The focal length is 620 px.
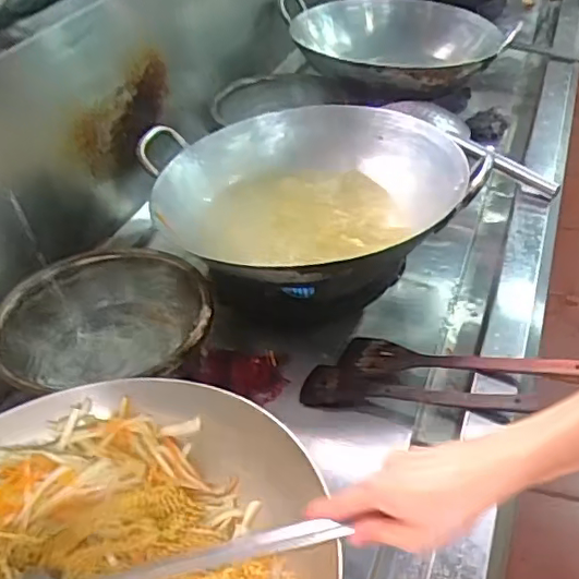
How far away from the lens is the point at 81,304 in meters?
0.913

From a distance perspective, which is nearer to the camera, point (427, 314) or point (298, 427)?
point (298, 427)

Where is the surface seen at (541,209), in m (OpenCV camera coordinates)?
(0.467, -0.148, 1.112)

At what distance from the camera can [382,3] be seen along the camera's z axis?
164.1cm

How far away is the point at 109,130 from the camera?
3.517 ft

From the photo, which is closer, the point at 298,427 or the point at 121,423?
the point at 121,423

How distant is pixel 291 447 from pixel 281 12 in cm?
115.8

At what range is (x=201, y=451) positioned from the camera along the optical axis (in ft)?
2.382

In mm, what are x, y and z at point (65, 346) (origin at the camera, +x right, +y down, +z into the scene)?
(-292, 78, 861)

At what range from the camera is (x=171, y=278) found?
3.042 ft

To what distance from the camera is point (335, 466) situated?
0.832 m

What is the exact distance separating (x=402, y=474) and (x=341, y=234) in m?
0.638

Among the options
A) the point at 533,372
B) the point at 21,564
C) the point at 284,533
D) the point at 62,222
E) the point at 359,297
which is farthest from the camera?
the point at 62,222

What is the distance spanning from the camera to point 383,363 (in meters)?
0.886

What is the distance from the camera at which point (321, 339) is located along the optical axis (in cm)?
105.4

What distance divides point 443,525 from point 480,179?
598mm

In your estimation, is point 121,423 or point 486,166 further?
point 486,166

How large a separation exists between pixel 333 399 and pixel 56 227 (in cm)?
72.1

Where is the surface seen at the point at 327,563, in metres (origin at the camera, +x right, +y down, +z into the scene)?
(0.035, 0.251, 0.547)

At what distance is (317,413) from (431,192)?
44.4 centimetres

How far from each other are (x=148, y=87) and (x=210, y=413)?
0.665 metres

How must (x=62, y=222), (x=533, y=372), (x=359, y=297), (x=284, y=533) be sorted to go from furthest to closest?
(x=62, y=222) > (x=359, y=297) > (x=533, y=372) > (x=284, y=533)

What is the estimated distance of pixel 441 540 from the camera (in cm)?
40.7
